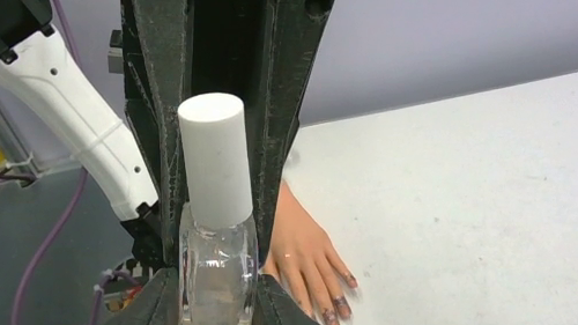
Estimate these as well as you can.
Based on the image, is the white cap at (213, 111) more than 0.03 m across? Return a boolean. false
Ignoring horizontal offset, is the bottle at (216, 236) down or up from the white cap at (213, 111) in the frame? down
